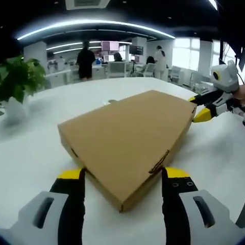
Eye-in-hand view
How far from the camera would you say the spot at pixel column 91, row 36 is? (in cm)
Maybe 418.8 cm.
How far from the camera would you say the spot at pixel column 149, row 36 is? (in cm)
Maybe 452.9 cm.
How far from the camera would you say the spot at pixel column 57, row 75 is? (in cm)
Maybe 231.9 cm.
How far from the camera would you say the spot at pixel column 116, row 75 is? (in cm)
Maybe 249.0 cm.
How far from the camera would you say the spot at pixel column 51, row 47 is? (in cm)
Maybe 371.7 cm.
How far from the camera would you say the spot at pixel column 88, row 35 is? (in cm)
Maybe 403.0 cm.
